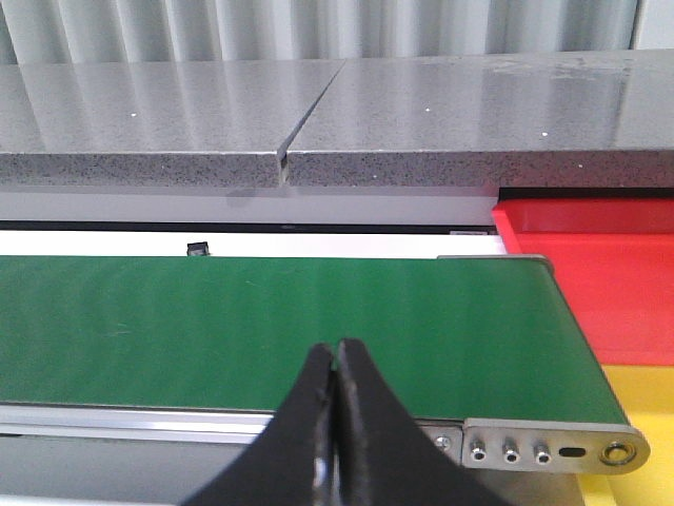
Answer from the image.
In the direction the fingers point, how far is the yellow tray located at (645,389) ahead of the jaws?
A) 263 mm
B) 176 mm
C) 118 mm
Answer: B
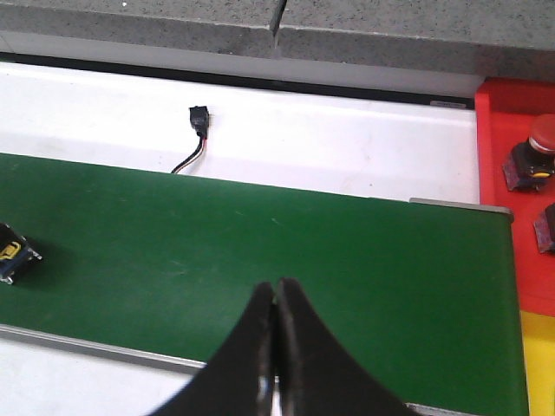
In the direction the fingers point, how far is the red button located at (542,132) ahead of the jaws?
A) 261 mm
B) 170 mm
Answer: A
